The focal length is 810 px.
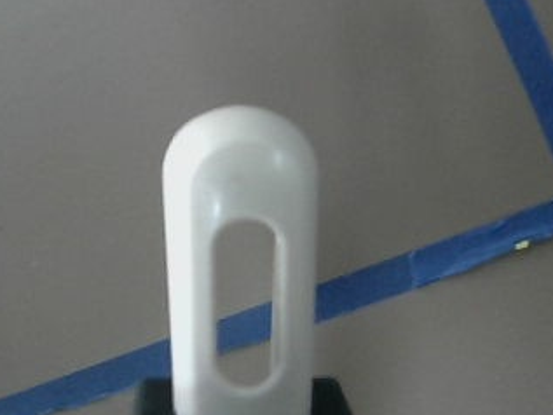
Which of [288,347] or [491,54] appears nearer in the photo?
[288,347]

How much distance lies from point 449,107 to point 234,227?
0.226 ft

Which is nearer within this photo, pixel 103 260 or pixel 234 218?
pixel 234 218

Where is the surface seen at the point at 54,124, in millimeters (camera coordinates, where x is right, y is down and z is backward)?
(-69, -26, -246)

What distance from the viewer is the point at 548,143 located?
0.226 metres

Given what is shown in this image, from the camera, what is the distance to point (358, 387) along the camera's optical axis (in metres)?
0.230

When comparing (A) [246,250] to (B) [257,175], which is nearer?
(B) [257,175]

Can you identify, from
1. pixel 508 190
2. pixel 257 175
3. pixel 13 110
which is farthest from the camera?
pixel 13 110

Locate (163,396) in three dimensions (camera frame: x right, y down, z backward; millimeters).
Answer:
(-21, 35, -150)

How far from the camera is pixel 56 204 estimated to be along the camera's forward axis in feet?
0.803

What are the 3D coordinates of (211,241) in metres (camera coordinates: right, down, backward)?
(-0.011, 0.006, -0.140)

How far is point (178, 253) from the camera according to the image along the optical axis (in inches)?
5.52

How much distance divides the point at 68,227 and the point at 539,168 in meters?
0.135

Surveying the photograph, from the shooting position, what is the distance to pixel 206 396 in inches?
5.54

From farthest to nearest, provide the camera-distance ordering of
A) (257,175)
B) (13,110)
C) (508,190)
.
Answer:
1. (13,110)
2. (508,190)
3. (257,175)

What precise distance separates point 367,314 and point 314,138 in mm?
51

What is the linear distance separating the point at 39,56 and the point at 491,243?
145 mm

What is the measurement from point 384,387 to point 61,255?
101 mm

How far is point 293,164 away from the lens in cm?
14.3

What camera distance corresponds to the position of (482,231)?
22.7 centimetres

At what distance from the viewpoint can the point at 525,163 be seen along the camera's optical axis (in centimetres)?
22.7

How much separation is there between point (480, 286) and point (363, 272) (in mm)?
31

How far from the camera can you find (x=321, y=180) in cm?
23.4
